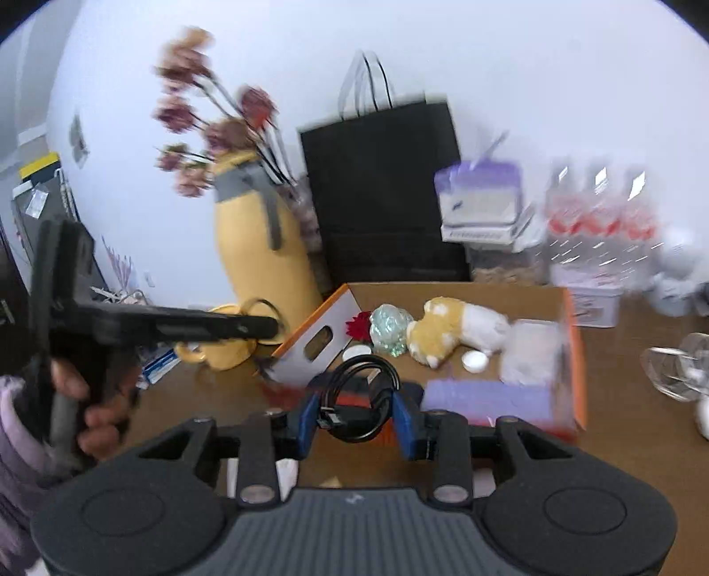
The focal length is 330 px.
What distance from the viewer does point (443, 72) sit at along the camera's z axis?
403mm

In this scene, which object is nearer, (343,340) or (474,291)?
(474,291)

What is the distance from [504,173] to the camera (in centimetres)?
33.7

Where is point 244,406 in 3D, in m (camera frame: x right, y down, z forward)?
(-0.156, 0.122, 0.428)

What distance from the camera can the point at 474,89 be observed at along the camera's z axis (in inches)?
15.67

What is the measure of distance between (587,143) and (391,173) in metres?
0.316

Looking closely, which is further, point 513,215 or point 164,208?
point 164,208

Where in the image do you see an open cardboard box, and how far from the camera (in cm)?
(309, 336), 43.9 cm

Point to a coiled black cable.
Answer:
[359,398]

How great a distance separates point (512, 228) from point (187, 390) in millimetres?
547

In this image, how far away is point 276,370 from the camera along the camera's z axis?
15.08 inches

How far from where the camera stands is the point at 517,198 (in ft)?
1.112

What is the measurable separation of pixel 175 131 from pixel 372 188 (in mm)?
437

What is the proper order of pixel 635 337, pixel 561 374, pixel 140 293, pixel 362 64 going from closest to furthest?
pixel 561 374
pixel 635 337
pixel 362 64
pixel 140 293

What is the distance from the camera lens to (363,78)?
47.0 cm

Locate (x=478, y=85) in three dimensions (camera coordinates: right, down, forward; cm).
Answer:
(18.9, -36.1, 38.9)

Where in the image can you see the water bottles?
(597, 221)

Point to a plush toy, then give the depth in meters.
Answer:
(456, 330), 0.396 meters

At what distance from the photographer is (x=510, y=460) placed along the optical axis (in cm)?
6.6

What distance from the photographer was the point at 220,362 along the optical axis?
0.516 meters

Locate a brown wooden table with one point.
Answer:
(629,448)

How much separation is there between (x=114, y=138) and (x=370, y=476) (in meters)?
1.619
